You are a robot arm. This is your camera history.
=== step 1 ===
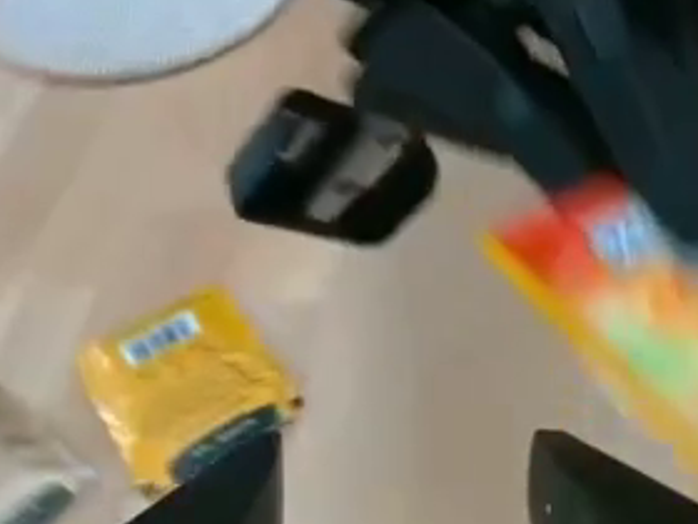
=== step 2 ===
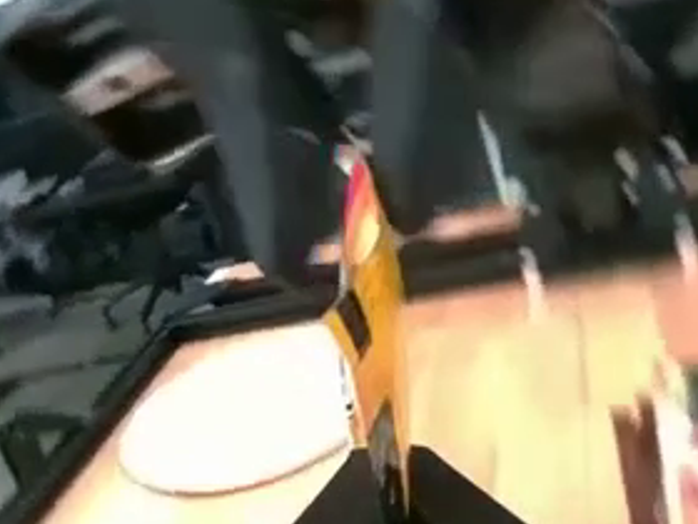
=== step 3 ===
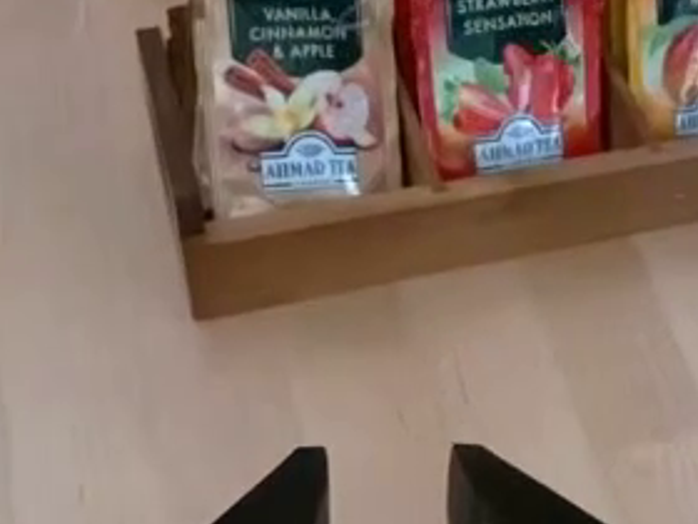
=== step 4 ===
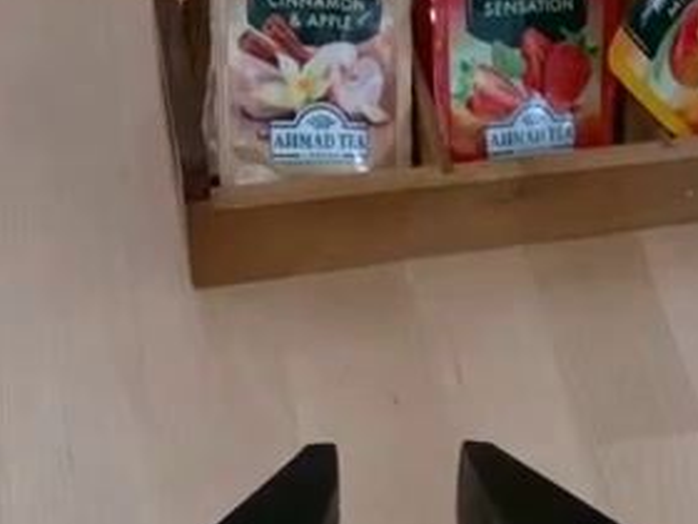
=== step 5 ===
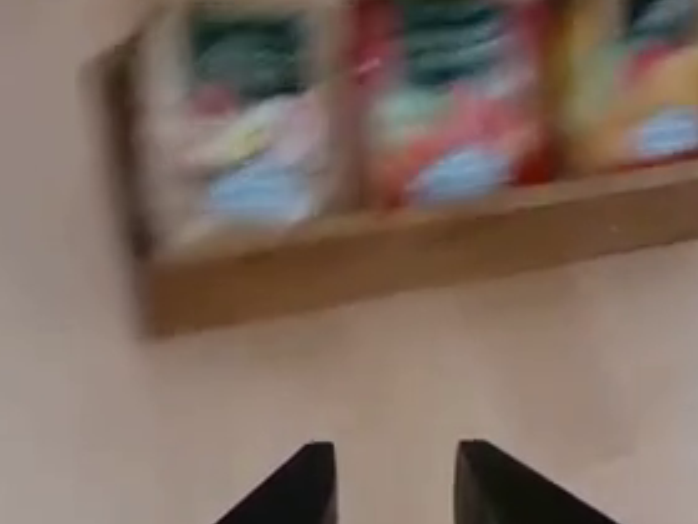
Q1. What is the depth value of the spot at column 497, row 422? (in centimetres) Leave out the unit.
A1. 28.7

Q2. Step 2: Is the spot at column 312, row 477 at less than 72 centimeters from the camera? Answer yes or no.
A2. yes

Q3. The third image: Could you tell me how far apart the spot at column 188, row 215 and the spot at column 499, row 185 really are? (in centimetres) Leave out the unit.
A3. 9.9

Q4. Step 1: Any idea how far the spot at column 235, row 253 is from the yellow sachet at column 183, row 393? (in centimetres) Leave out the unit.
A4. 7.7

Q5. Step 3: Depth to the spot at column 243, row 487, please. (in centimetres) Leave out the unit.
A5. 25.2

